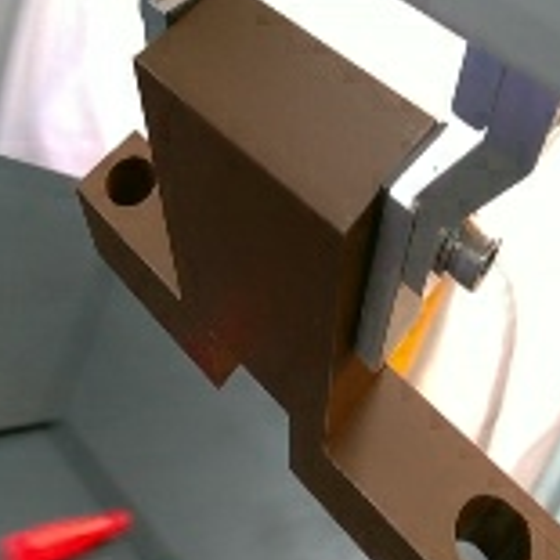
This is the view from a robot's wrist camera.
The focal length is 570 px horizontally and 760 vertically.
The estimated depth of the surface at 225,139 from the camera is 0.12 meters.
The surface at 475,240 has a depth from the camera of 0.10 meters.
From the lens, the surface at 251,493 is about 0.51 meters away.
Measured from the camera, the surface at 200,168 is 0.13 meters away.
